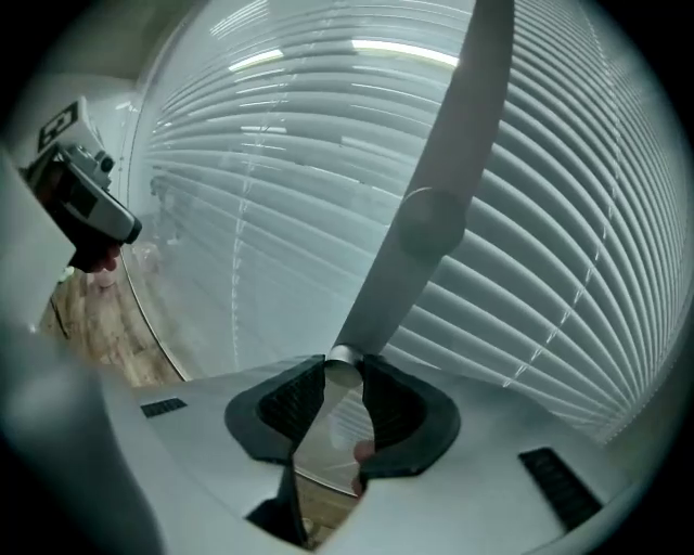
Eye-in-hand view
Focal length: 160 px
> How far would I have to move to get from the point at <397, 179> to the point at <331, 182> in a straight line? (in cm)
5.1 centimetres
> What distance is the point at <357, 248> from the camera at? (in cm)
13.1 centimetres
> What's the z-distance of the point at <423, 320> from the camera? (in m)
0.127 metres
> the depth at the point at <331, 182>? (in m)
0.120 metres
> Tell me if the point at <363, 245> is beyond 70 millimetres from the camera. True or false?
True
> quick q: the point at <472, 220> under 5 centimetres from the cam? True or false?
False
